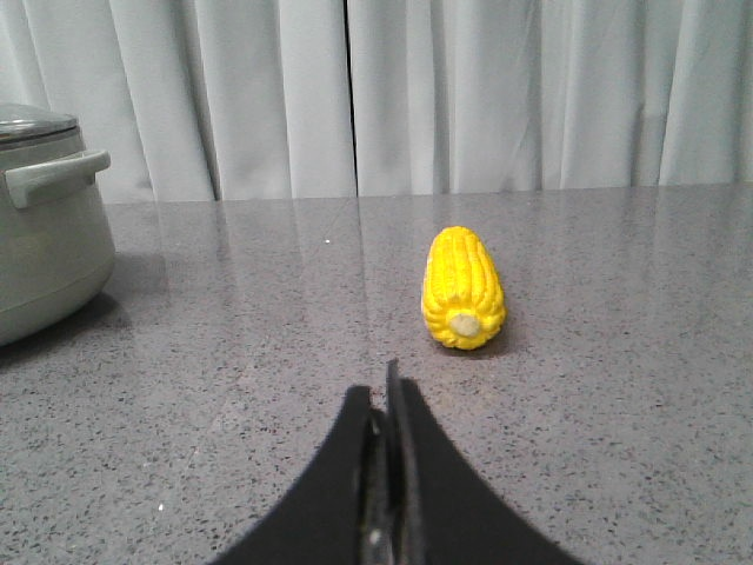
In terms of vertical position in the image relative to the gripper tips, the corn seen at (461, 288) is further up.
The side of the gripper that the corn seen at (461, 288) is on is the right.
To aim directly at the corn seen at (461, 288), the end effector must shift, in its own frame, down.
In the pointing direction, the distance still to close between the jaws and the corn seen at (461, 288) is 0.222 m.
